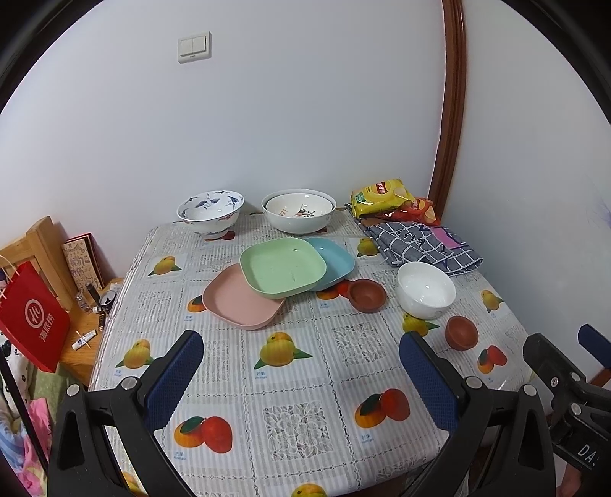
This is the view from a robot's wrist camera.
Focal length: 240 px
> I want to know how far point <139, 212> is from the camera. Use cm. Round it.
61 cm, roughly.
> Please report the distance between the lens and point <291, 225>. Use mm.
550 mm.
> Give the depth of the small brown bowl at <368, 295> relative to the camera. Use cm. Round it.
About 42 cm from the camera.
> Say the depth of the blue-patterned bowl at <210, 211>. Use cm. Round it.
It's about 63 cm away.
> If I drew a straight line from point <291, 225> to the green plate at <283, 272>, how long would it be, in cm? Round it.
approx 16 cm
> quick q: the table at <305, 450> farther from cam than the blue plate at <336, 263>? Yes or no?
No
